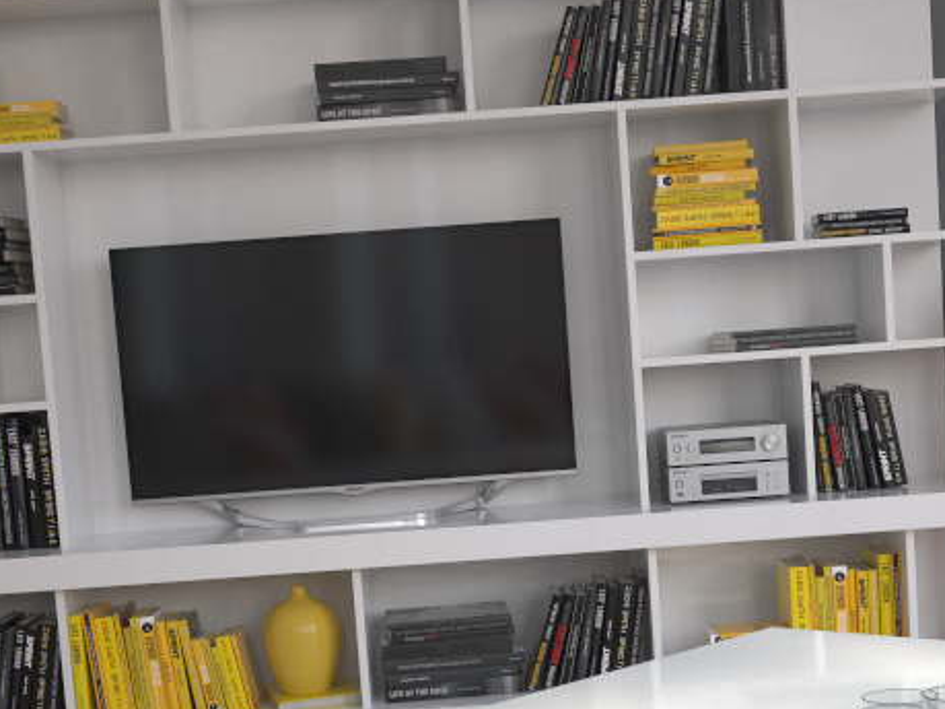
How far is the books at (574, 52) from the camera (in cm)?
437.8
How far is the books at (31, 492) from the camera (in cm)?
448.2
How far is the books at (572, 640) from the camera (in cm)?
443.4
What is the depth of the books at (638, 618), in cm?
444.6
